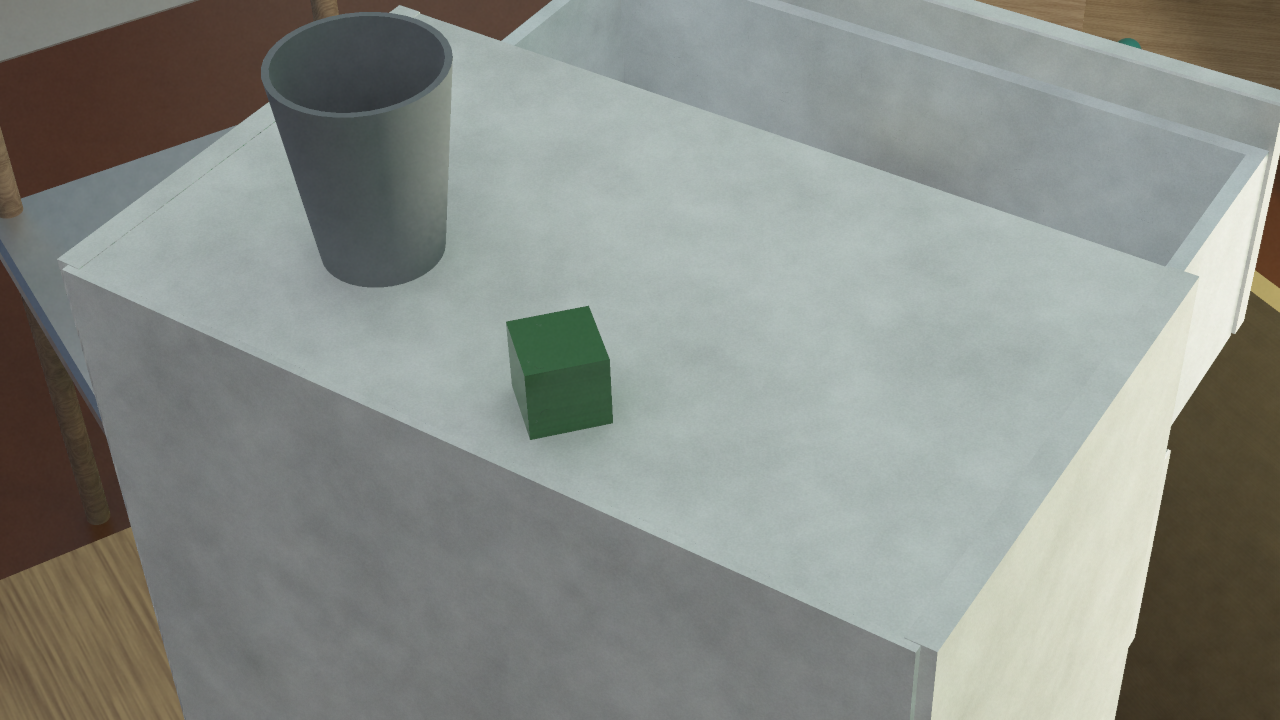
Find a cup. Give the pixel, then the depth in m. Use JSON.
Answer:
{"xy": [367, 156], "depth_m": 0.769}

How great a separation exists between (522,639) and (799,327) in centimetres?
16.3

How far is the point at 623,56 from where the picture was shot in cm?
112.5

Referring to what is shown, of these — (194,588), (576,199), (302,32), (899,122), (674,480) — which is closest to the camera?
(674,480)

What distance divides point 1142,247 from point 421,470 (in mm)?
411

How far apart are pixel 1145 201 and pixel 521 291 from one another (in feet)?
1.111

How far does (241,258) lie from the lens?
83.9 cm

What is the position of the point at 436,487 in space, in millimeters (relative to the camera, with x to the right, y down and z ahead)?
(-77, 48, 774)

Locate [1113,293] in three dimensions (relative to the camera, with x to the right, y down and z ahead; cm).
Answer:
(18.6, -2.6, 80.5)

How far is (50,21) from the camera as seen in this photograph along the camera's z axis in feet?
6.776

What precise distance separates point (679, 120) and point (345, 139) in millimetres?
191

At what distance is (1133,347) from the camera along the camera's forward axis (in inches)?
30.72

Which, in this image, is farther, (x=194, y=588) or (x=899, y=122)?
(x=899, y=122)

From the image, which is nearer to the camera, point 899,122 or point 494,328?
point 494,328

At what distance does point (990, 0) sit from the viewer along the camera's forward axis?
117.29 inches

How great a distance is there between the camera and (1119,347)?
30.72 inches

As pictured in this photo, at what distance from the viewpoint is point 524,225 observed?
0.850 m

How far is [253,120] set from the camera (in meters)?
0.912
